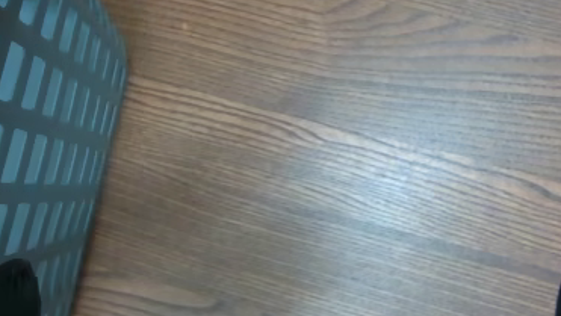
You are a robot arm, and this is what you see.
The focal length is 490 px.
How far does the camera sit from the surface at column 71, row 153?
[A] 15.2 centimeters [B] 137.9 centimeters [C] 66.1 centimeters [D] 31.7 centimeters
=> [D]
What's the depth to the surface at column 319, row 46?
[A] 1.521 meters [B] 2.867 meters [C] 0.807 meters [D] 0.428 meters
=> [D]
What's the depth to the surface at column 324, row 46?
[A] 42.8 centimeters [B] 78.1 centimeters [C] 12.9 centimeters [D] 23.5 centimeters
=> [A]
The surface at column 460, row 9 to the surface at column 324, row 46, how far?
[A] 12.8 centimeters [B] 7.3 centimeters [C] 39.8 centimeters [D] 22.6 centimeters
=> [A]
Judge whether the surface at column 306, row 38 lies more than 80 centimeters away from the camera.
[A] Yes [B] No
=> [B]
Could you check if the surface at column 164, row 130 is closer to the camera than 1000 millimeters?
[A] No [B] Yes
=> [B]
